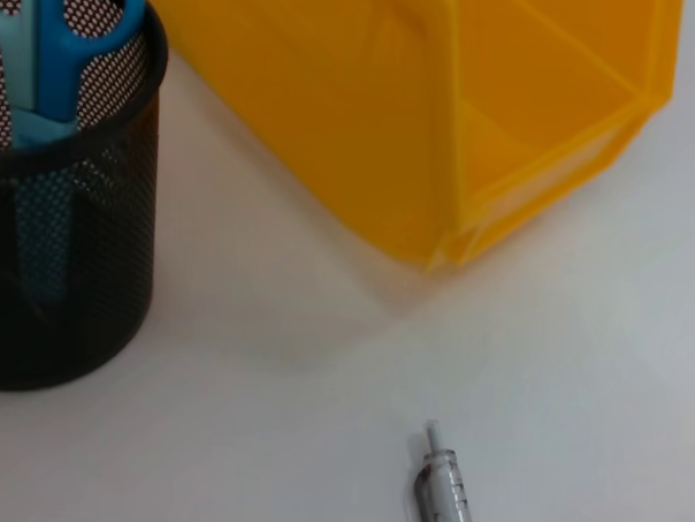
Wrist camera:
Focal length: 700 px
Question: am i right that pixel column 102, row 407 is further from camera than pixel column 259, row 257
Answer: no

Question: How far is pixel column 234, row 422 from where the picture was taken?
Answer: 0.228 metres

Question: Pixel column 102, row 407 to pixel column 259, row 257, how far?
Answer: 0.081 metres

